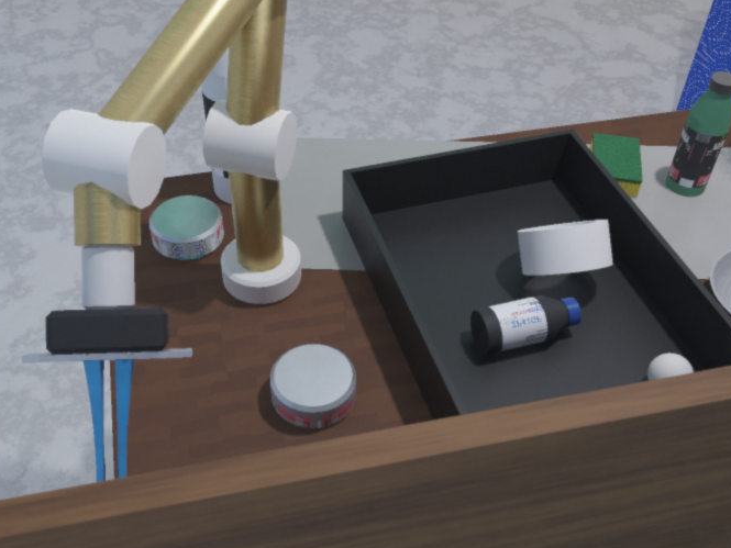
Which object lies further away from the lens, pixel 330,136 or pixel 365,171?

Pixel 330,136.

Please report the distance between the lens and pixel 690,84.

106.5 in.

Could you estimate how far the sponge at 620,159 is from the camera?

43.4 in.

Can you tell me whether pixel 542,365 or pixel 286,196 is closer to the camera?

Pixel 542,365.

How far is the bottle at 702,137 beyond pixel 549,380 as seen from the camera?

6.2 in.

